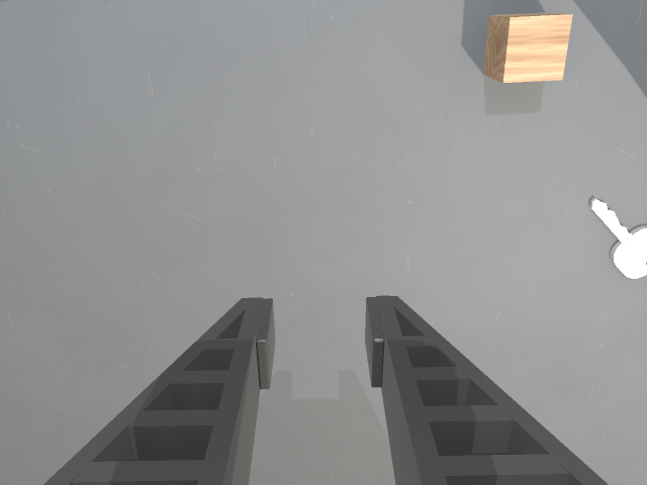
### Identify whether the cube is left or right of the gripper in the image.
right

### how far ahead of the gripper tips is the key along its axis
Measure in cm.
14.5

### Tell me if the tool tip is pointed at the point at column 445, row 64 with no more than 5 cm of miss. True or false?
False

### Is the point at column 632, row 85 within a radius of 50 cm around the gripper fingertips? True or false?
True

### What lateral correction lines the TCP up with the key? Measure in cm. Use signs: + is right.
17.0

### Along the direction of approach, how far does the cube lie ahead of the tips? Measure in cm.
11.9

